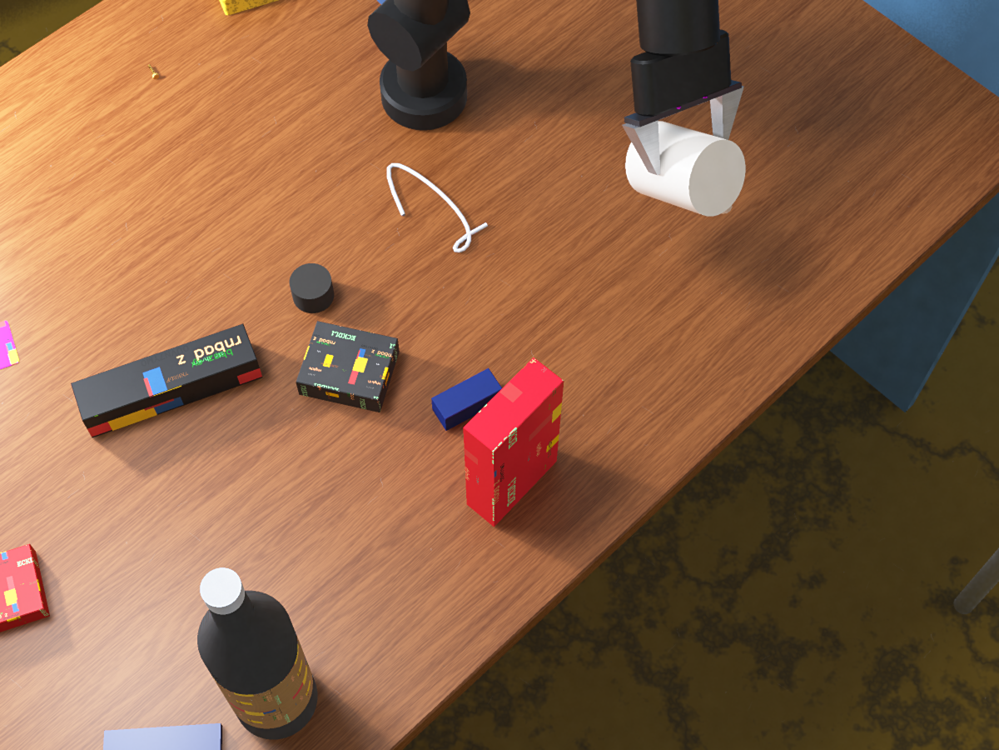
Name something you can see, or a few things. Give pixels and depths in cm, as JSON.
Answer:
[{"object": "box", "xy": [166, 381], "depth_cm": 142.4}, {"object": "cap", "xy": [311, 287], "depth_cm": 148.7}]

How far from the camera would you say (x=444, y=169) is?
1.59m

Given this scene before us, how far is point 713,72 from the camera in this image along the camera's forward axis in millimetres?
1355

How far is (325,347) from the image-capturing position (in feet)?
4.78

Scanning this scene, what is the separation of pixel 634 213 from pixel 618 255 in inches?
2.24

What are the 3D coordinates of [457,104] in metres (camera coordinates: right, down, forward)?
(-0.047, -0.300, 1.603)

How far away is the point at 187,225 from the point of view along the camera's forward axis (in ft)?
5.11

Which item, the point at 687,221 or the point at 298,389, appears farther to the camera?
the point at 687,221

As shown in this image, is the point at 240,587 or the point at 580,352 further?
the point at 580,352

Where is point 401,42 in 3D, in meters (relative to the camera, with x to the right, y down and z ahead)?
(-0.102, -0.345, 1.500)

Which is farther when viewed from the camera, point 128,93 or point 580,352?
point 128,93

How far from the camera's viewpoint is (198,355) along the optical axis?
4.718 ft

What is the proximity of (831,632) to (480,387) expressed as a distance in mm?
870

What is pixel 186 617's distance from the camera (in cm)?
135.3

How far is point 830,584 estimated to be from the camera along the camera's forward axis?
2.09 meters

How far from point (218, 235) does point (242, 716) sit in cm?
54.7

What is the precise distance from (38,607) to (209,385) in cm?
26.8

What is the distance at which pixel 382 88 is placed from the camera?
1604 mm
